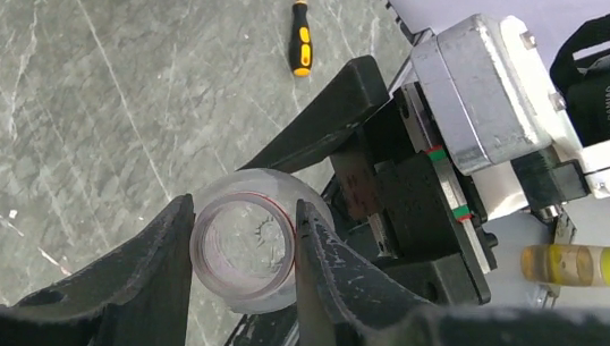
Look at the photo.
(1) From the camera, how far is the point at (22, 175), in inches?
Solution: 16.8 in.
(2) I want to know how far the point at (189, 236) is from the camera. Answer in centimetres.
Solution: 13.2 cm.
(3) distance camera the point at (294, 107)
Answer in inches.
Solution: 25.2 in.
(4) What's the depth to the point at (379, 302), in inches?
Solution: 3.0 in.
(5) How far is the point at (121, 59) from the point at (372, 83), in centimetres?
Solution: 38.3 cm.
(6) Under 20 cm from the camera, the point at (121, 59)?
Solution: No.
